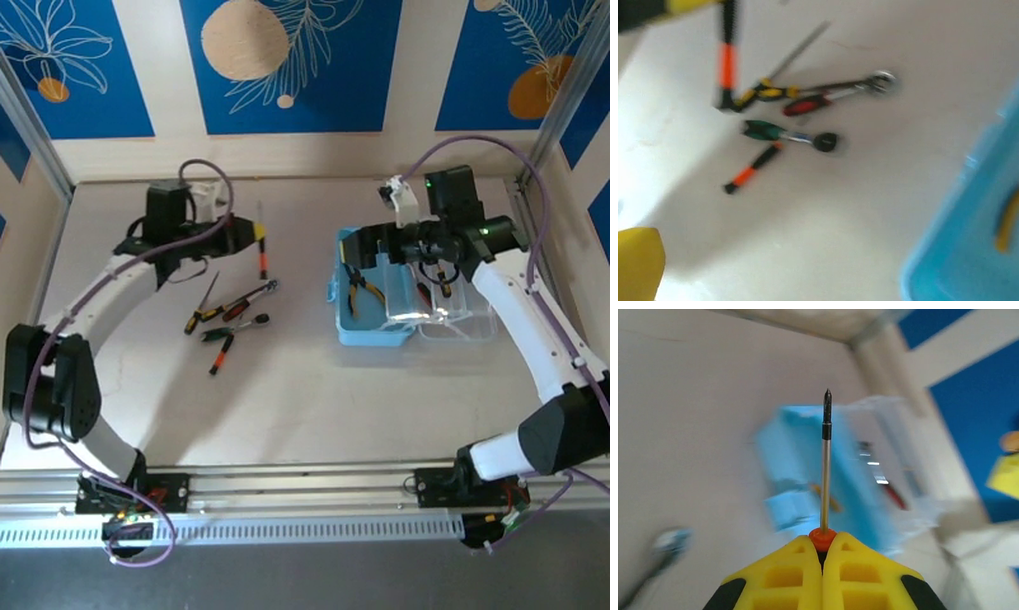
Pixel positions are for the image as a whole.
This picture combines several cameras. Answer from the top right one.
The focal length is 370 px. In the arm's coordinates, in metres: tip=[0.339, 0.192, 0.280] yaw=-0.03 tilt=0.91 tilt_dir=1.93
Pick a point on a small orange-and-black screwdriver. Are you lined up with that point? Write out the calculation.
Small orange-and-black screwdriver: pixel (753, 168)
Spot straight below the gripper: (974, 250)
Error right in the image ≈ -0.249 m
Error up in the image ≈ 0.092 m
Image right, in the arm's axes = (cos(yaw), sin(yaw)) = (cos(-0.03), sin(-0.03)) = (1.000, -0.030)
Image up, in the arm's axes = (-sin(yaw), cos(yaw)) = (0.030, 1.000)
Move = error right × image right + error up × image up = -0.249 × (1.000, -0.030) + 0.092 × (0.030, 1.000) = (-0.246, 0.099) m
Target = tip + move = (0.339, 0.192) + (-0.246, 0.099) = (0.093, 0.291) m
Length of the move = √((-0.246)² + 0.099²) = 0.265 m
Lined up (within 0.02 m)? 0.265 ≥ 0.02, so no
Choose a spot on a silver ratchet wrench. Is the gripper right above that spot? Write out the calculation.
Silver ratchet wrench: pixel (854, 89)
Spot straight below the gripper: (974, 250)
Error right in the image ≈ -0.111 m
Error up in the image ≈ 0.171 m
Image right, in the arm's axes = (cos(yaw), sin(yaw)) = (cos(-0.03), sin(-0.03)) = (1.000, -0.030)
Image up, in the arm's axes = (-sin(yaw), cos(yaw)) = (0.030, 1.000)
Move = error right × image right + error up × image up = -0.111 × (1.000, -0.030) + 0.171 × (0.030, 1.000) = (-0.106, 0.174) m
Target = tip + move = (0.339, 0.192) + (-0.106, 0.174) = (0.233, 0.366) m
Length of the move = √((-0.106)² + 0.174²) = 0.204 m
Lined up (within 0.02 m)? 0.204 ≥ 0.02, so no
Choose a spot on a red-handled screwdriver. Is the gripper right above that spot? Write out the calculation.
Red-handled screwdriver: pixel (805, 106)
Spot straight below the gripper: (974, 250)
Error right in the image ≈ -0.174 m
Error up in the image ≈ 0.161 m
Image right, in the arm's axes = (cos(yaw), sin(yaw)) = (cos(-0.03), sin(-0.03)) = (1.000, -0.030)
Image up, in the arm's axes = (-sin(yaw), cos(yaw)) = (0.030, 1.000)
Move = error right × image right + error up × image up = -0.174 × (1.000, -0.030) + 0.161 × (0.030, 1.000) = (-0.169, 0.166) m
Target = tip + move = (0.339, 0.192) + (-0.169, 0.166) = (0.170, 0.358) m
Length of the move = √((-0.169)² + 0.166²) = 0.237 m
Lined up (within 0.02 m)? 0.237 ≥ 0.02, so no
